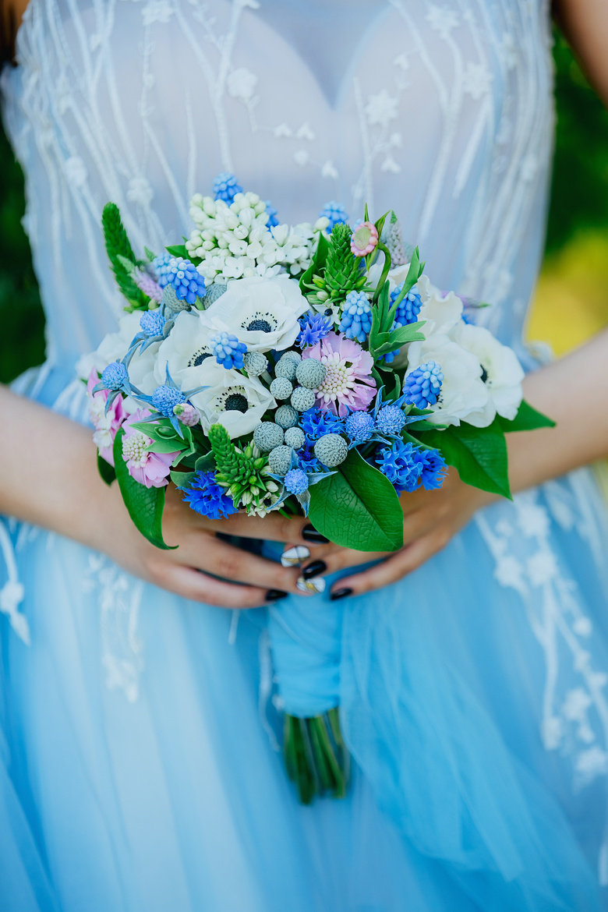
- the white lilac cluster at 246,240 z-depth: 66.7 centimeters.
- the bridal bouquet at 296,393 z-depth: 63.0 centimeters.
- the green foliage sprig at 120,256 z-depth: 67.6 centimeters.
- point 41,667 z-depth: 80.2 centimeters.
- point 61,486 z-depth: 81.6 centimeters.
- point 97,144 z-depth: 82.7 centimeters.
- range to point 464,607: 86.1 centimeters.
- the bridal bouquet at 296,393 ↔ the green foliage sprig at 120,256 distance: 16.3 centimeters.
